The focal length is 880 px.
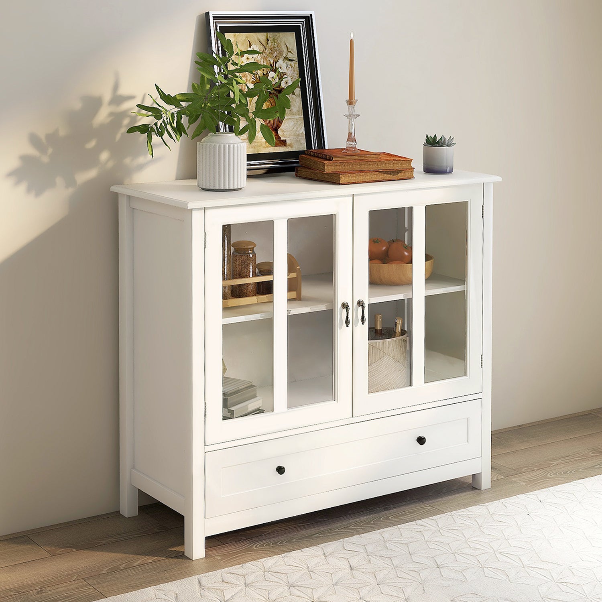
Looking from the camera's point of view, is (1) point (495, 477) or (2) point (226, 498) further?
(1) point (495, 477)

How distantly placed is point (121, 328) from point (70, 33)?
87 centimetres

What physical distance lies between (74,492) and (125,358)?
17.9 inches

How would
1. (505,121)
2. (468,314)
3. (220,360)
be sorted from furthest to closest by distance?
(505,121)
(468,314)
(220,360)

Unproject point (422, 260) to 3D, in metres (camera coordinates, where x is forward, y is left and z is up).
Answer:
(2.77, -0.38, 0.13)

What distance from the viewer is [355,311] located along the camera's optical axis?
2.65 metres

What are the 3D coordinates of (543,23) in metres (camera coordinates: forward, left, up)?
(3.42, -0.94, 1.08)

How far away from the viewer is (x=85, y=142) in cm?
259

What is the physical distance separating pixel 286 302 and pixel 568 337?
172 centimetres

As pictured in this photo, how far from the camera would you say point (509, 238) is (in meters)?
3.50

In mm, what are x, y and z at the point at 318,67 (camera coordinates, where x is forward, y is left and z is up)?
(2889, -57, 767)

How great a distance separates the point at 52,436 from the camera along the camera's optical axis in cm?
267

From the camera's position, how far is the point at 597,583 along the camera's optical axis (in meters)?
2.36

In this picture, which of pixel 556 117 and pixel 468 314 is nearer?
pixel 468 314

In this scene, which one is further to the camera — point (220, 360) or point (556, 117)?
point (556, 117)

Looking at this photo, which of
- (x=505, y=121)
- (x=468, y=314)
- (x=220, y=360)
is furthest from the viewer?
(x=505, y=121)

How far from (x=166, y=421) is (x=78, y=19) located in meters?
1.18

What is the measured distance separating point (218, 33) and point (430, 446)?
4.83 feet

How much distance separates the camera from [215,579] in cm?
237

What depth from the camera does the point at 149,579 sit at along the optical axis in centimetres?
238

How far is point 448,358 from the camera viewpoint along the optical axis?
2.87 meters

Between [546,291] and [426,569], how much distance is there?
1.60m

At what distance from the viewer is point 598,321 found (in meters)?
3.83
